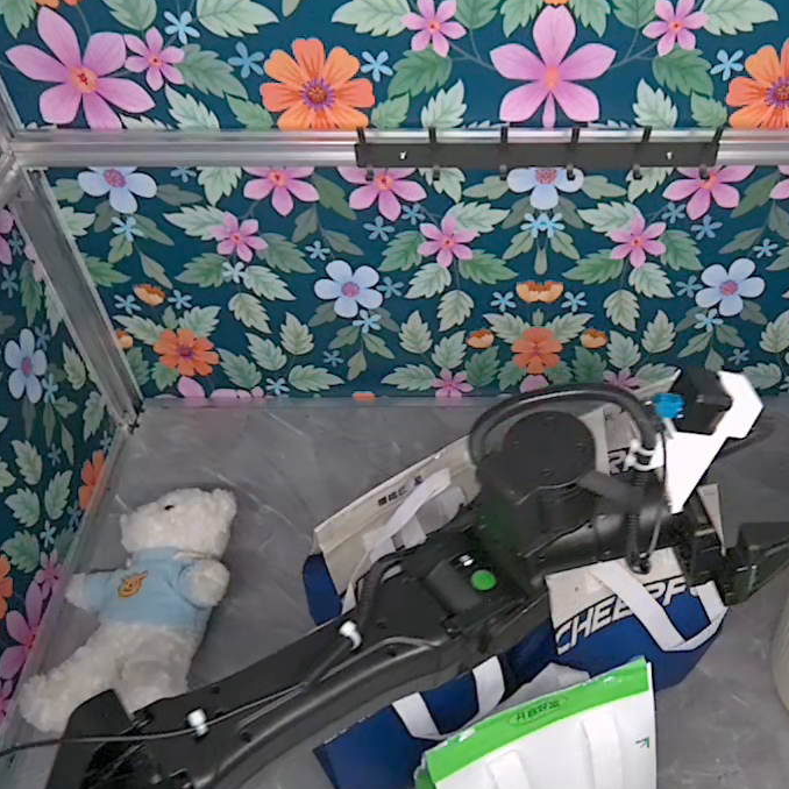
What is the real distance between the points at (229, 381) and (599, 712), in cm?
78.7
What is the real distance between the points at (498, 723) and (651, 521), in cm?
21.7
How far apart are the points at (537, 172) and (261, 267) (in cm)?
37.2
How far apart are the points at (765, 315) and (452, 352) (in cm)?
43.2
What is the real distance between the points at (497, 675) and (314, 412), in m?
0.607
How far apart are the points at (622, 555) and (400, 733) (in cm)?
28.6
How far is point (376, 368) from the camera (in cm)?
122.5
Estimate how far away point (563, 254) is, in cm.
108.3
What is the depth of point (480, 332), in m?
1.174
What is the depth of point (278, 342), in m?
1.187
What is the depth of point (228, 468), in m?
1.150
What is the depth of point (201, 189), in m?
1.003
